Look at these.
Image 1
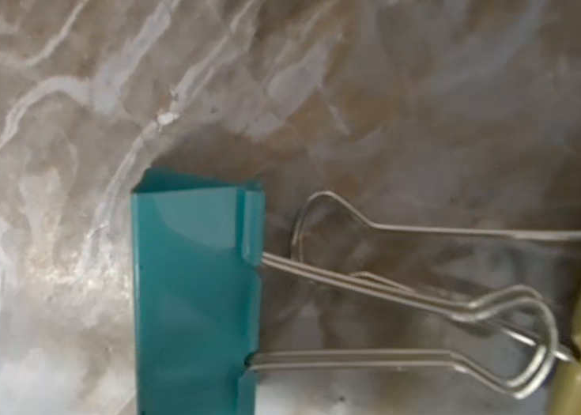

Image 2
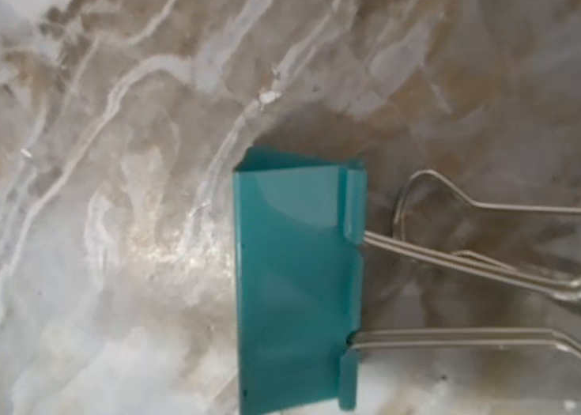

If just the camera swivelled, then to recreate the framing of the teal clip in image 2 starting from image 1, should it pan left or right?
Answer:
left
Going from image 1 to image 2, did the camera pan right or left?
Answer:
left
